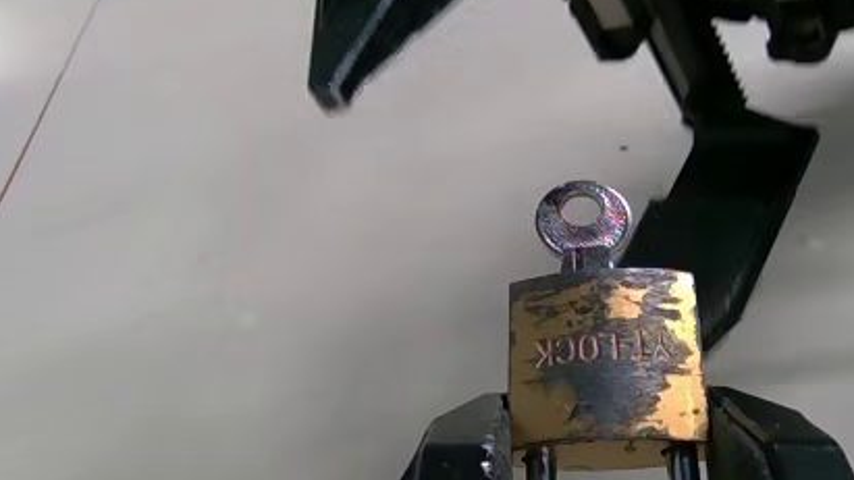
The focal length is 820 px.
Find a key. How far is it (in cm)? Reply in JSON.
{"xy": [580, 225], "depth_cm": 11.0}
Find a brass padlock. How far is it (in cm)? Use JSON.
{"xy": [603, 358], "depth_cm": 9.7}
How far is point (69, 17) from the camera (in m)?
0.40
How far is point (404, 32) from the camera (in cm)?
9.1
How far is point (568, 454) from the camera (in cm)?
9.8
